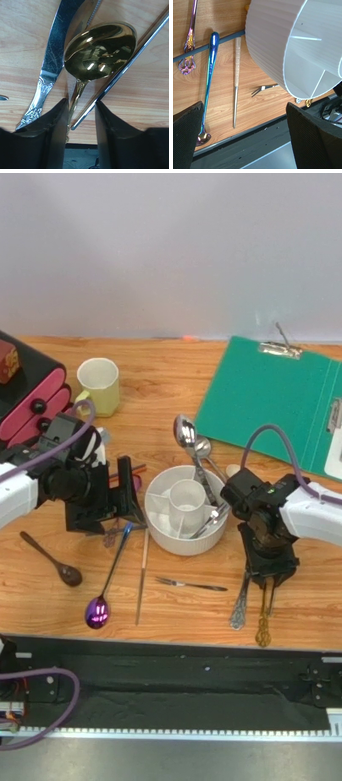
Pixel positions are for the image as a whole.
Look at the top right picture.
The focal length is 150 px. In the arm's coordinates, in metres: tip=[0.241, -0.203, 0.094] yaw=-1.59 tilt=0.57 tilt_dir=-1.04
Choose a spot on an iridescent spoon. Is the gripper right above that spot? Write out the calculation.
Iridescent spoon: at (209, 81)
Going straight down, the gripper lands at: (214, 68)
Error right in the picture ≈ -0.013 m
Error up in the picture ≈ -0.011 m
Picture right, in the arm's axes = (cos(yaw), sin(yaw)) = (cos(-1.59), sin(-1.59)) = (-0.019, -1.000)
Picture up, in the arm's axes = (-sin(yaw), cos(yaw)) = (1.000, -0.019)
Move = error right × picture right + error up × picture up = -0.013 × (-0.019, -1.000) + (-0.011) × (1.000, -0.019) = (-0.011, 0.013) m
Target = tip + move = (0.241, -0.203) + (-0.011, 0.013) = (0.230, -0.190) m
Distance to move = √((-0.011)² + 0.013²) = 0.017 m
Lined up (within 0.02 m)? 0.017 < 0.02, so yes
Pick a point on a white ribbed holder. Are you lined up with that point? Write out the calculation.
White ribbed holder: at (276, 46)
Going straight down, the gripper lands at: (214, 68)
Error right in the picture ≈ 0.036 m
Error up in the picture ≈ 0.052 m
Picture right, in the arm's axes = (cos(yaw), sin(yaw)) = (cos(-1.59), sin(-1.59)) = (-0.019, -1.000)
Picture up, in the arm's axes = (-sin(yaw), cos(yaw)) = (1.000, -0.019)
Move = error right × picture right + error up × picture up = 0.036 × (-0.019, -1.000) + 0.052 × (1.000, -0.019) = (0.051, -0.037) m
Target = tip + move = (0.241, -0.203) + (0.051, -0.037) = (0.292, -0.240) m
Distance to move = √(0.051² + (-0.037)²) = 0.063 m
Lined up (within 0.02 m)? 0.063 ≥ 0.02, so no
